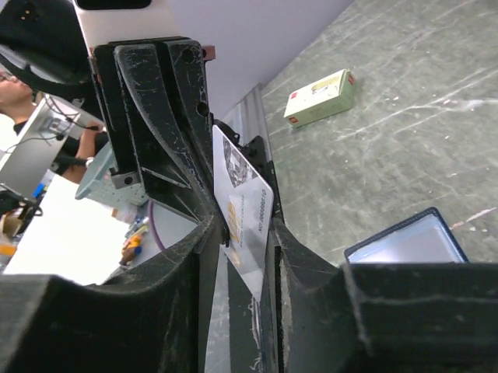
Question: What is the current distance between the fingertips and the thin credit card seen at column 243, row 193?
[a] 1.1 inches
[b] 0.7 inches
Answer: [b] 0.7 inches

